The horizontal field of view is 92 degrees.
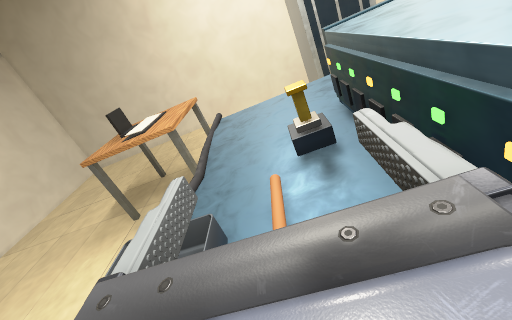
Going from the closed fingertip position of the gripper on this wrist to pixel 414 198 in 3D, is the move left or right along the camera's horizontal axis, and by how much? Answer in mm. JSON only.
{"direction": "right", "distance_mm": 30}

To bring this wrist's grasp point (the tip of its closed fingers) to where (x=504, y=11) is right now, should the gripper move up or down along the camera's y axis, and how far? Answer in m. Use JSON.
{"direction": "up", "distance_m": 0.134}

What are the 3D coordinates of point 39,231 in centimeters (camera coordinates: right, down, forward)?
(-298.7, 98.6, 339.6)

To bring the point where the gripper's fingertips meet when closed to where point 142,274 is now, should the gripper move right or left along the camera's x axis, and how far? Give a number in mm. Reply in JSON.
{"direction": "left", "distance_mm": 42}

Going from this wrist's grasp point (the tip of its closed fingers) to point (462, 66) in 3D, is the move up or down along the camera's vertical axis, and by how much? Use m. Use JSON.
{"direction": "up", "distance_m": 0.080}

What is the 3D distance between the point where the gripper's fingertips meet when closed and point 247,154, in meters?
0.52

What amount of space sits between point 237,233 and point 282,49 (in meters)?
4.07

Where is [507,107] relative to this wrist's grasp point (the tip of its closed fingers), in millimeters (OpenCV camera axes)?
(164, -35, 12)

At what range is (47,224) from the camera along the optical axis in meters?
3.51

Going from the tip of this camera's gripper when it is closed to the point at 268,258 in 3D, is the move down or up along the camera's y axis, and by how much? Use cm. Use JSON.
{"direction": "down", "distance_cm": 2.5}

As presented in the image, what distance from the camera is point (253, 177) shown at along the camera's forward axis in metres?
0.56

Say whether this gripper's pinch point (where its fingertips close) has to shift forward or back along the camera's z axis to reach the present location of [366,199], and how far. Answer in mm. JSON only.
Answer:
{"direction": "forward", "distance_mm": 214}

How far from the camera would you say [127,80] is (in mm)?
4226

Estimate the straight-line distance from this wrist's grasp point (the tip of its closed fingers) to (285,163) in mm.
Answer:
401

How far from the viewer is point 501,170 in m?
0.19

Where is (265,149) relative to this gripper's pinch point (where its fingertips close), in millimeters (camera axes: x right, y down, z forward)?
(18, -27, 498)

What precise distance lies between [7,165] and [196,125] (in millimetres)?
2799

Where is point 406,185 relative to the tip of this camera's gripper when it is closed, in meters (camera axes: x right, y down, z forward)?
(0.052, 0.011, -0.059)

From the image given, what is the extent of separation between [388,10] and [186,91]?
165.22 inches

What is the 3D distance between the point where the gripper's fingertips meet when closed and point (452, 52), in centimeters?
20.0
